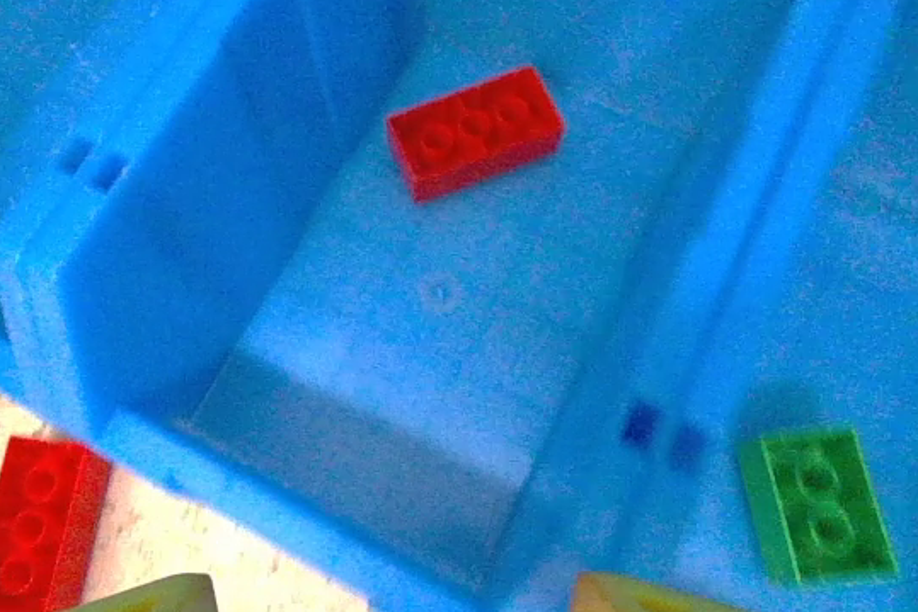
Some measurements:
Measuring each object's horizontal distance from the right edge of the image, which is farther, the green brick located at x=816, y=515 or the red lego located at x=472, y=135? The red lego.
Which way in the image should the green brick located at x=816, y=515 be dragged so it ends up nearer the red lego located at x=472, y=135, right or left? Left.
